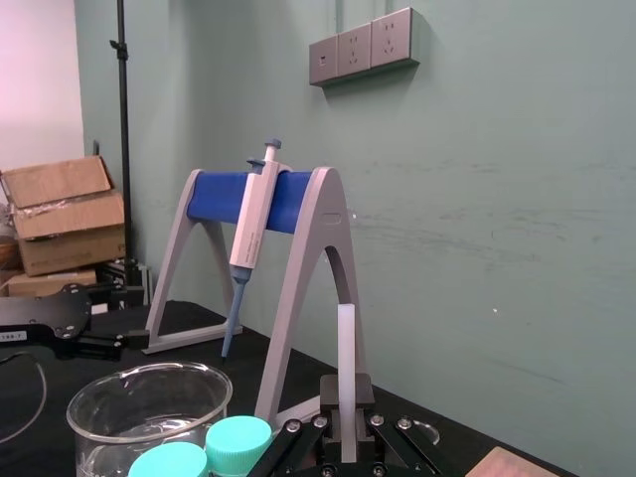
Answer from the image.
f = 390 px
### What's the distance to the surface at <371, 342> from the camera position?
It's roughly 85.0cm from the lens.

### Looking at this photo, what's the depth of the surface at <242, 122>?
Close to 111.7cm.

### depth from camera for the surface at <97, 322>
About 68.8cm.

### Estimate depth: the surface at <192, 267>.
Approximately 145.5cm.

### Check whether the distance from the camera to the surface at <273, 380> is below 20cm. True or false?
false

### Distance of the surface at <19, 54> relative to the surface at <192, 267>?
Looks like 163.2cm.

